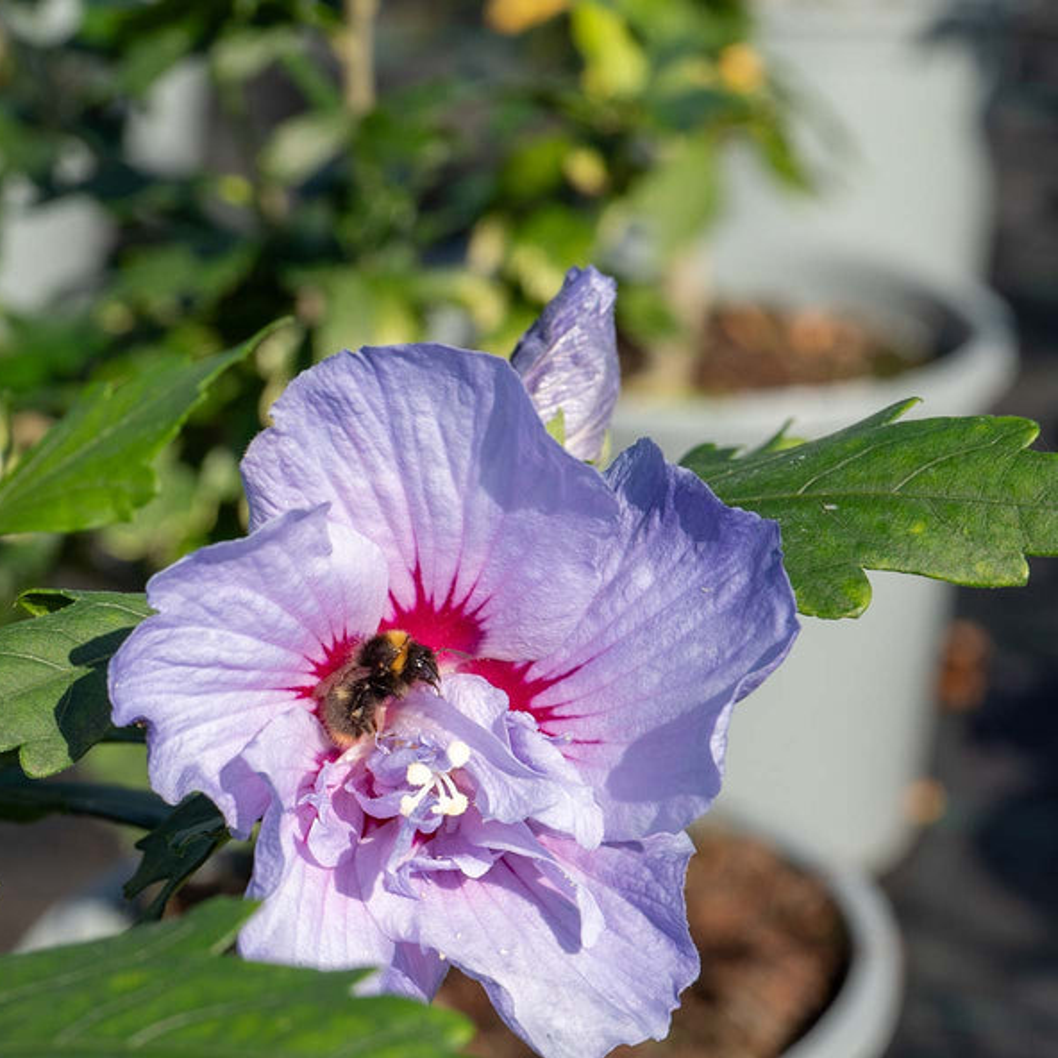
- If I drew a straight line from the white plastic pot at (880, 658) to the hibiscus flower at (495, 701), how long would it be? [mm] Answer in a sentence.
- In the real scene, the white plastic pot at (880, 658) and the hibiscus flower at (495, 701) are separated by 553 millimetres, point to point.
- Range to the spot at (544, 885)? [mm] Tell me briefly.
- The depth at the spot at (544, 885) is 306 millimetres.
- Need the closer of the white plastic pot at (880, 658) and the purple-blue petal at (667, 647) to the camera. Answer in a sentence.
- Comparing how far the white plastic pot at (880, 658) and the purple-blue petal at (667, 647) are from the camera, the nearer is the purple-blue petal.
